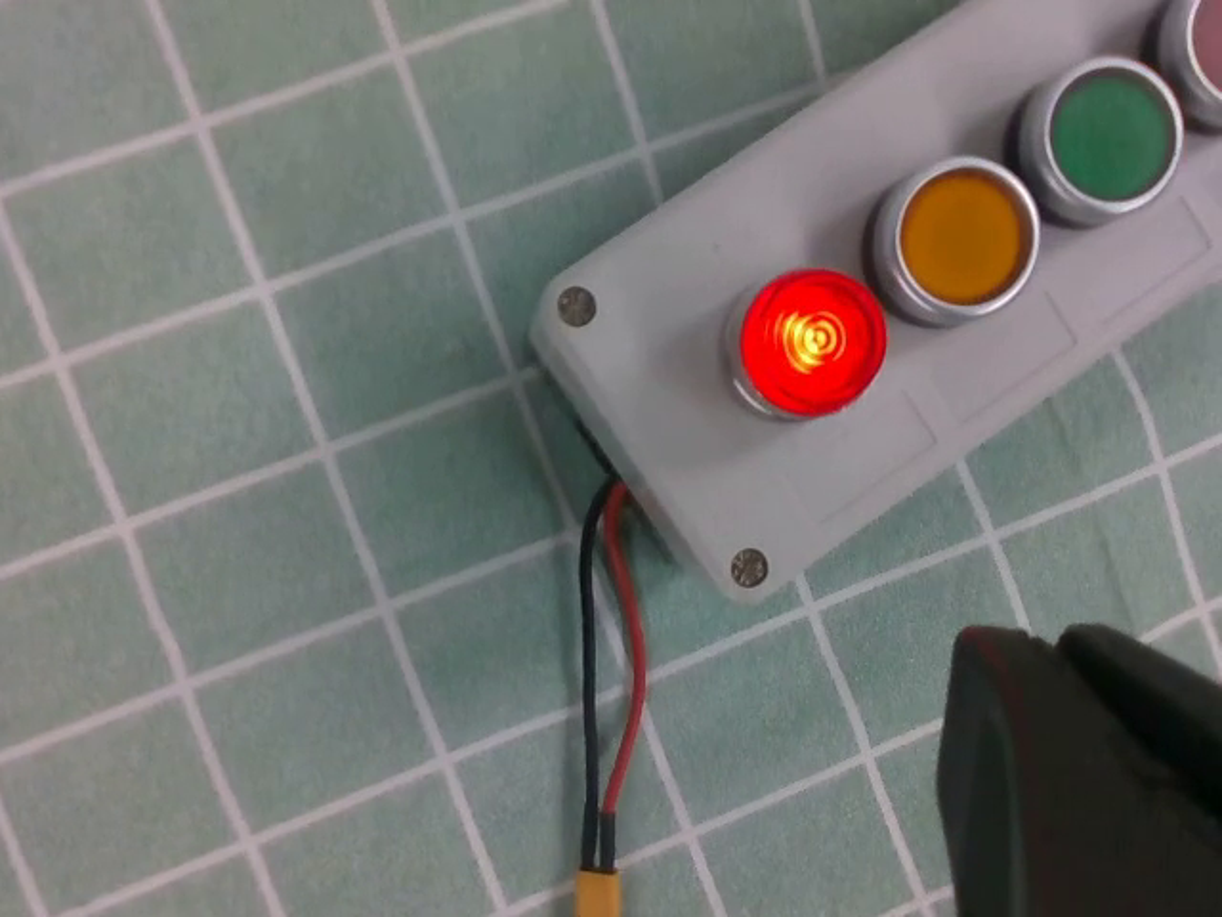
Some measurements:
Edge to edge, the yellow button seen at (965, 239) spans 0.023 meters.
